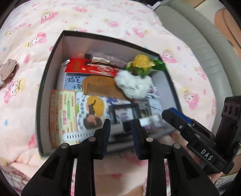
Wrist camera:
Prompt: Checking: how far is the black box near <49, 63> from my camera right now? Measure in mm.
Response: 112 millimetres.

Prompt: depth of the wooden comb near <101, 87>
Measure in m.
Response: 0.196 metres.

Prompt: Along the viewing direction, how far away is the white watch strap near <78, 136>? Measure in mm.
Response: 144 millimetres.

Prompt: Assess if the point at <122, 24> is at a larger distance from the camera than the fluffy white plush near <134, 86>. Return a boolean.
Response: True

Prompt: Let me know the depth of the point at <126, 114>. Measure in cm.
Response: 20.4 centimetres.

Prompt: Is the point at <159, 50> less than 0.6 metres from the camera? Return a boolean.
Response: True

